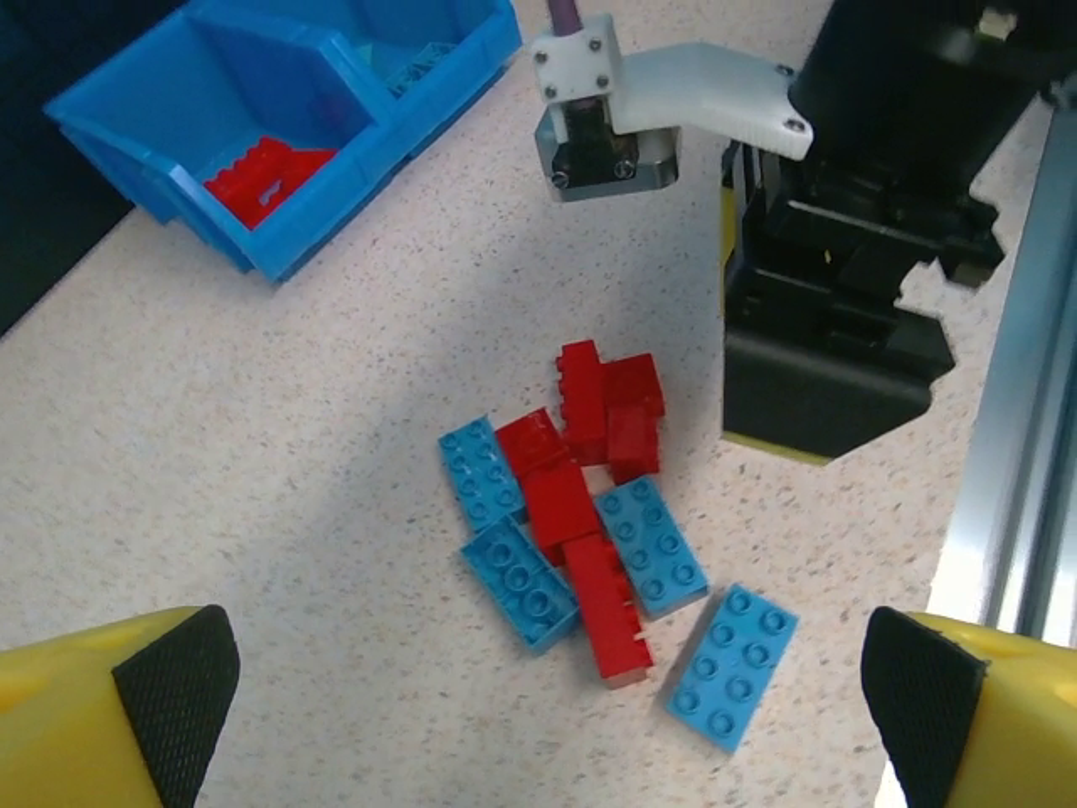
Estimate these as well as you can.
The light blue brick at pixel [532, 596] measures 1.2 in across.
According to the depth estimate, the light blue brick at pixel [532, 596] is 12.3 in from the camera.
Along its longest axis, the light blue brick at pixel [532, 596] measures 2.6 in.
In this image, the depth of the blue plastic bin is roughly 19.0 in.
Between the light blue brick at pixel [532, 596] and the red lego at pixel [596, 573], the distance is 1.4 in.
